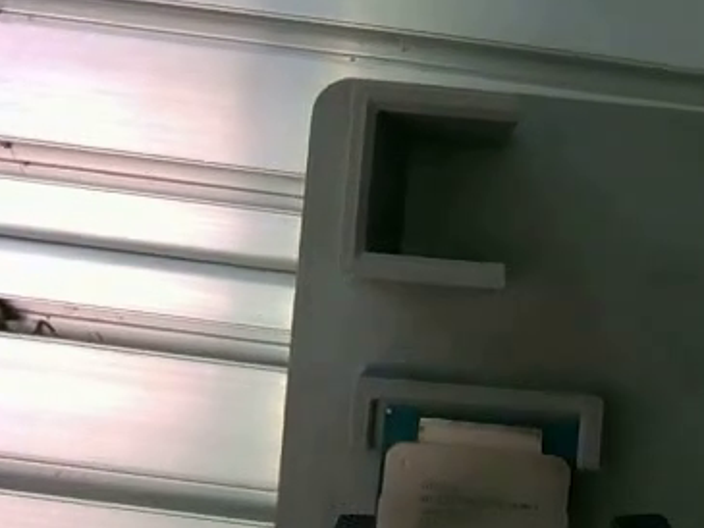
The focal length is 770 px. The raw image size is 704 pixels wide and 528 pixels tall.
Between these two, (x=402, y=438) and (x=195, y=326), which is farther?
(x=195, y=326)

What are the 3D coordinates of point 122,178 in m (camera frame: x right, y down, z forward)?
(-0.057, -0.022, 0.201)

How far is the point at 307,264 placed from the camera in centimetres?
18.9

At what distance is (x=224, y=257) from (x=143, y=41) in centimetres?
5.8

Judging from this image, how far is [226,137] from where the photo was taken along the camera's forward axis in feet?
0.645

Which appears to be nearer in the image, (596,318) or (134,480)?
(596,318)

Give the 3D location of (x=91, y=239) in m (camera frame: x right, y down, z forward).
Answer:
(-0.065, -0.006, 0.202)

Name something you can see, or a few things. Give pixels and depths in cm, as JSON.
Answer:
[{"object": "grey fixture", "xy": [681, 355], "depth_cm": 17.9}]

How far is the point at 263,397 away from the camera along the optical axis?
0.196 meters

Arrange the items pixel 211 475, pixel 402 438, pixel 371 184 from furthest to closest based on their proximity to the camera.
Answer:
pixel 211 475
pixel 402 438
pixel 371 184

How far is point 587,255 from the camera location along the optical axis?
7.13 inches

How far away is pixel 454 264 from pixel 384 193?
0.086 ft

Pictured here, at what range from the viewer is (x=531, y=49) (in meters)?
0.188

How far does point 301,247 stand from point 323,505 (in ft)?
0.206

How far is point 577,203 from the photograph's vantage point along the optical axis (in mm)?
181

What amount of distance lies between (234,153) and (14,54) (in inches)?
2.40

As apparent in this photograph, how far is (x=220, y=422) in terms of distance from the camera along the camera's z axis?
0.649 feet

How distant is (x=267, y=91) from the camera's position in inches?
7.68
